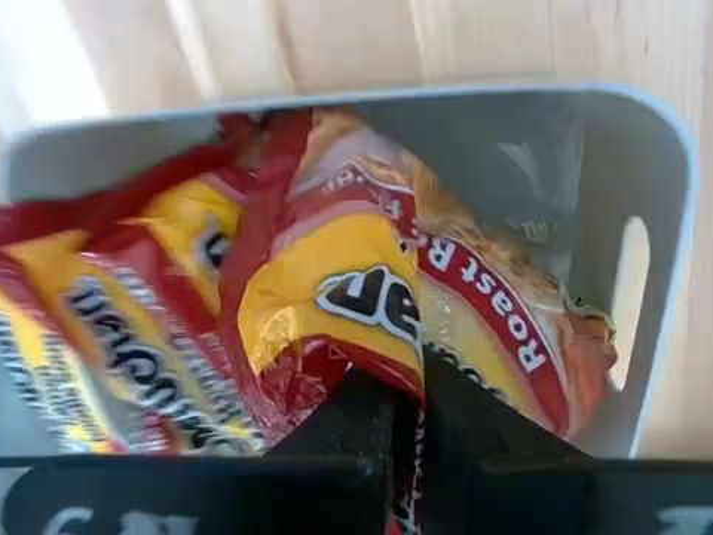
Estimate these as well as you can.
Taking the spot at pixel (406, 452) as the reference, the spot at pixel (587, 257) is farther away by 122mm.
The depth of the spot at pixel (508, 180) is 198mm.
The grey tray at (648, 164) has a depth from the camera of 183mm.
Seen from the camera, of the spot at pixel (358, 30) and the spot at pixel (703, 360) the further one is the spot at pixel (703, 360).
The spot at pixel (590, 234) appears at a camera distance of 199mm.
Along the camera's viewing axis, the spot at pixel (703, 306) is 205mm out.
